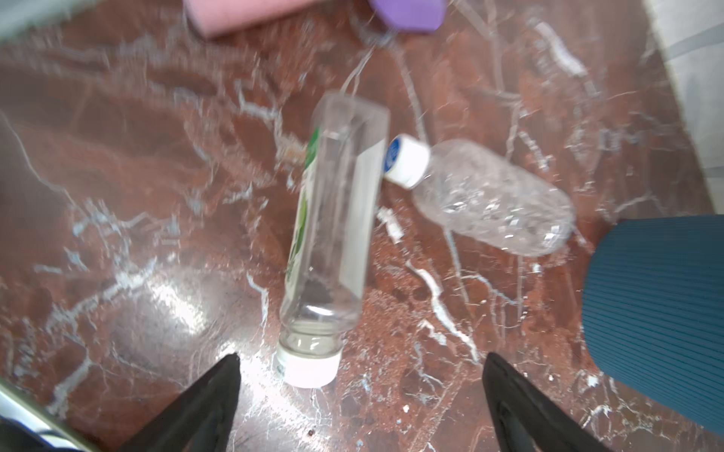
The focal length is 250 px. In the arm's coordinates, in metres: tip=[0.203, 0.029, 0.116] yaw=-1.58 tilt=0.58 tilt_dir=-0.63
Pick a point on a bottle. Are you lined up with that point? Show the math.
Bottle: pixel (325, 277)
Going straight down, the gripper lands at: (330, 322)
Offset right in the image ~ -0.003 m
Offset up in the image ~ 0.023 m
Image right, in the arm's axes = (cos(yaw), sin(yaw)) = (cos(-1.58), sin(-1.58)) = (-0.009, -1.000)
Image up, in the arm's axes = (-sin(yaw), cos(yaw)) = (1.000, -0.009)
Move = offset right * image right + offset up * image up = -0.003 * (-0.009, -1.000) + 0.023 * (1.000, -0.009) = (0.023, 0.003) m
New position = tip + move = (0.203, 0.029) + (0.023, 0.003) = (0.226, 0.032) m
Distance to move = sqrt(0.023**2 + 0.003**2) = 0.023 m
Lined up (within 0.02 m)? 0.023 >= 0.02, so no
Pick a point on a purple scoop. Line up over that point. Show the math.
Purple scoop: pixel (405, 14)
Going straight down, the gripper lands at: (330, 322)
Offset right in the image ~ 0.072 m
Offset up in the image ~ 0.204 m
Image right, in the arm's axes = (cos(yaw), sin(yaw)) = (cos(-1.58), sin(-1.58)) = (-0.009, -1.000)
Image up, in the arm's axes = (-sin(yaw), cos(yaw)) = (1.000, -0.009)
Move = offset right * image right + offset up * image up = 0.072 * (-0.009, -1.000) + 0.204 * (1.000, -0.009) = (0.203, -0.074) m
New position = tip + move = (0.203, 0.029) + (0.203, -0.074) = (0.406, -0.045) m
Distance to move = sqrt(0.203**2 + (-0.074)**2) = 0.216 m
Lined up before the move (within 0.02 m)? 0.216 >= 0.02, so no
